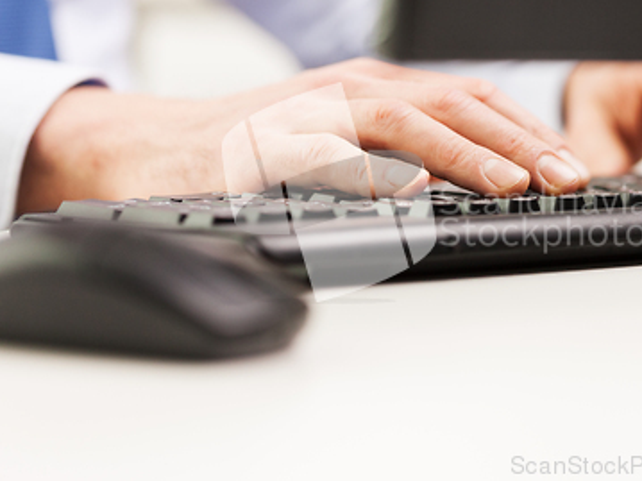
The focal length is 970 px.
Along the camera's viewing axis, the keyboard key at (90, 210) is 0.295 meters out.
